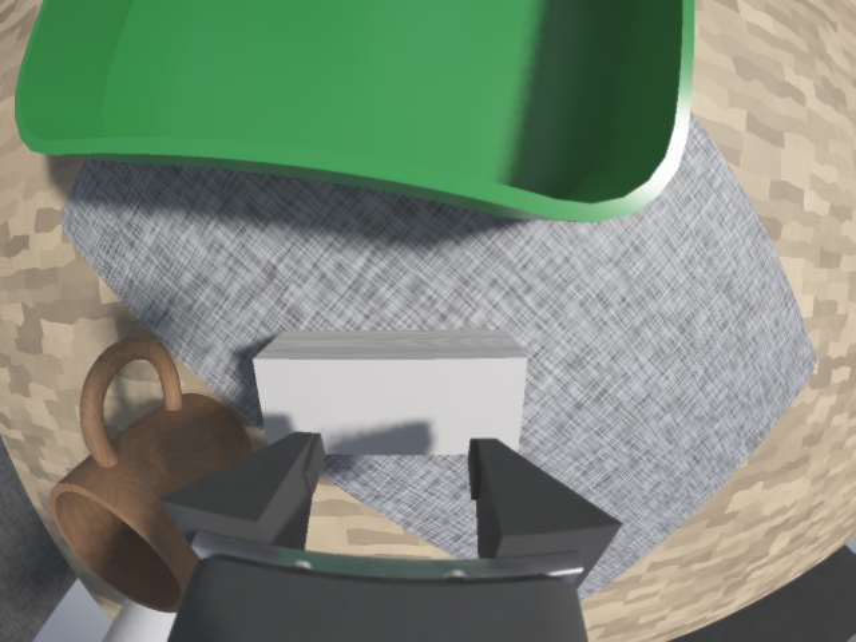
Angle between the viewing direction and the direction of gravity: 15°
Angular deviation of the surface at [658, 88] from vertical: 0°
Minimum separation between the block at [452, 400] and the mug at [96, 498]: 0.03 m
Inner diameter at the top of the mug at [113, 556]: 0.07 m
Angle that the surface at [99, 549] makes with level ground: 90°
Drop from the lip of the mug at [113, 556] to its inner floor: 0.09 m
